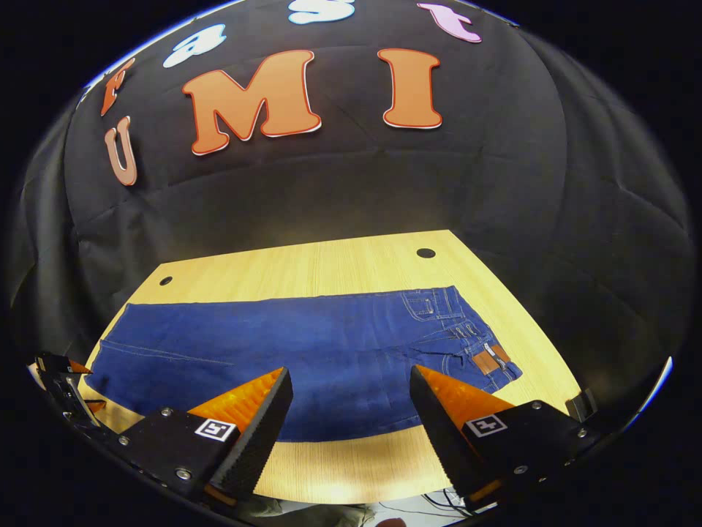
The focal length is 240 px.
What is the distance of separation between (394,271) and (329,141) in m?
0.370

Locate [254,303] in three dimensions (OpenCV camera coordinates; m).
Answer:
(-0.199, 0.092, 0.445)

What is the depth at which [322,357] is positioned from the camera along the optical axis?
0.321 m

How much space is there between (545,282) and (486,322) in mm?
556

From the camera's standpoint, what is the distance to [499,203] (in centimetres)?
58.1

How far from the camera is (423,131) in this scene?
0.462m

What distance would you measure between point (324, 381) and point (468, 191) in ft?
2.075

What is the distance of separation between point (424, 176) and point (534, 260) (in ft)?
1.697

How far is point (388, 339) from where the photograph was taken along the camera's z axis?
344 mm

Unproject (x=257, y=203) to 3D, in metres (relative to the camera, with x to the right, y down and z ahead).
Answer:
(-0.235, -0.173, 0.544)

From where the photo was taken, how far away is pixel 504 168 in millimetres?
515

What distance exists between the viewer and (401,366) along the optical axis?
29.8cm

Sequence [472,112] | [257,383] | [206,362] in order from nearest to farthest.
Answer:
[257,383], [206,362], [472,112]

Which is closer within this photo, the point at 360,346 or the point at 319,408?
the point at 319,408

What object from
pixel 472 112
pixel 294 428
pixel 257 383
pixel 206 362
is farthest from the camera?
pixel 472 112

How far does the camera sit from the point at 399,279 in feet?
1.634

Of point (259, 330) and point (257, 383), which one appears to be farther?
point (259, 330)

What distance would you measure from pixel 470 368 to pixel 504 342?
0.108m

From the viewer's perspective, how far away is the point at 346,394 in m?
0.263

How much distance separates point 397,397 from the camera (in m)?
0.256

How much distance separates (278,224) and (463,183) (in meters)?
0.527

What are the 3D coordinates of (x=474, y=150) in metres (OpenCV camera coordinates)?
(0.331, -0.344, 0.495)

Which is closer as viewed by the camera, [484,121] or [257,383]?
[257,383]
